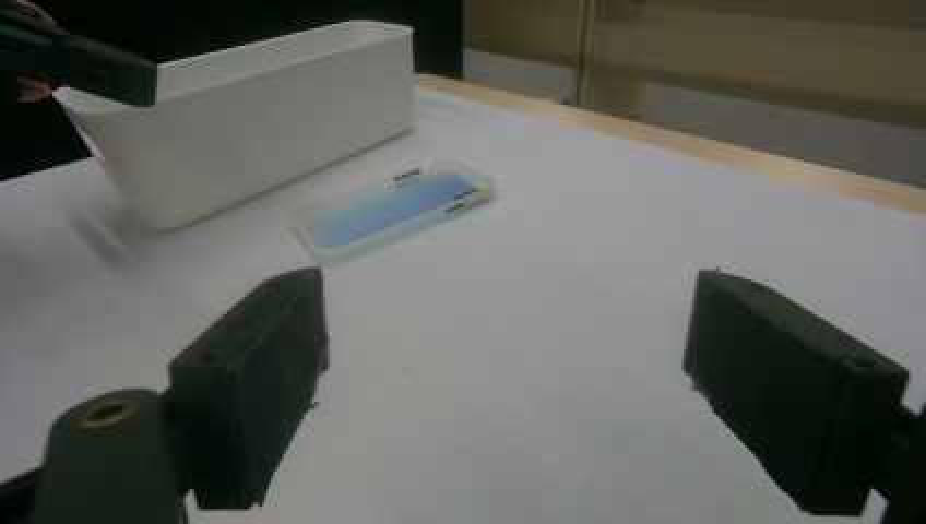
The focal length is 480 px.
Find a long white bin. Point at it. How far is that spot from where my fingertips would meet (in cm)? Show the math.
Where the fingertips would meet: at (499, 289), depth ≈ 11.2 cm
Long white bin: at (271, 105), depth ≈ 36.5 cm
Ahead = object depth − fingertip depth = 36.5 − 11.2 = 25.3 cm
Right of the fingertips ≈ -15.6 cm
Down from the fingertips ≈ -12.7 cm
Distance = √(ahead² + right² + down²) = √(25.3² + (-15.6)² + (-12.7)²) = 32.3 cm
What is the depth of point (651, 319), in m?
0.261
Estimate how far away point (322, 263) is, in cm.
32.0
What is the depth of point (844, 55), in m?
1.279
